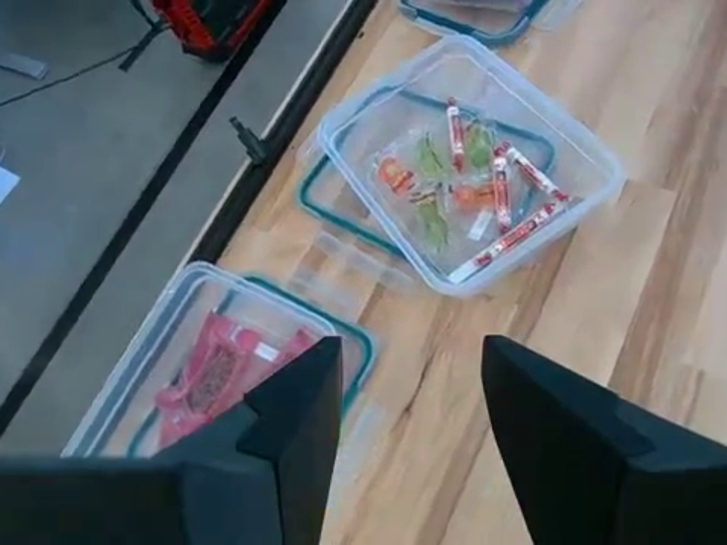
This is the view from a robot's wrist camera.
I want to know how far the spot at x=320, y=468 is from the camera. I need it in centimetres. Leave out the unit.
8.1
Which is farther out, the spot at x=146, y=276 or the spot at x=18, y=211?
spot at x=18, y=211
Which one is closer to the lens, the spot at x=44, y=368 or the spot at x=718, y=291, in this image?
spot at x=718, y=291
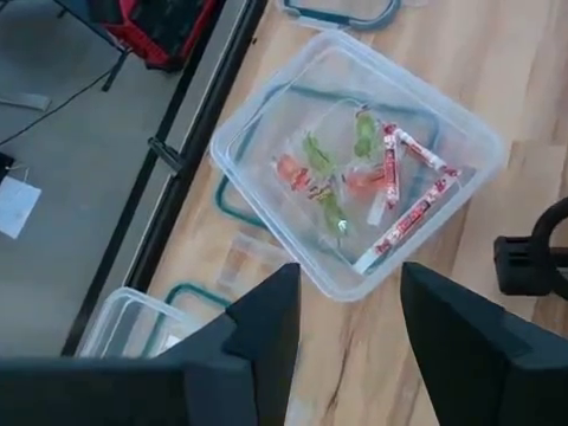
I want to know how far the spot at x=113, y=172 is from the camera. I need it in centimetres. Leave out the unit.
179.7
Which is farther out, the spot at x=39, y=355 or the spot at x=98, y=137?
spot at x=98, y=137
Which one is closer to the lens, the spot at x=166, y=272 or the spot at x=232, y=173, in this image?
spot at x=232, y=173
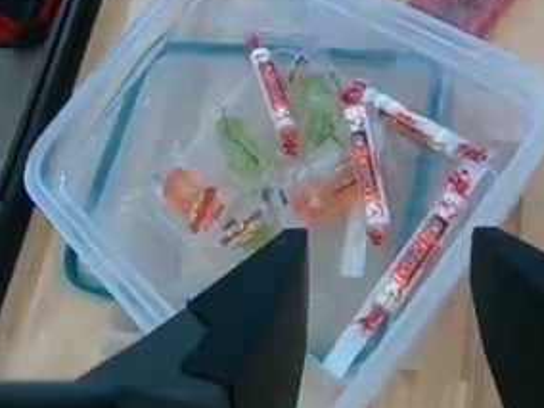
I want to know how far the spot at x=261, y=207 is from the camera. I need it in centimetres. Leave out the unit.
33.8
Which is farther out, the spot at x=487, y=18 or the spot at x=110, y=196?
spot at x=110, y=196
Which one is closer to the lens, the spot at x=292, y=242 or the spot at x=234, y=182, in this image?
spot at x=292, y=242
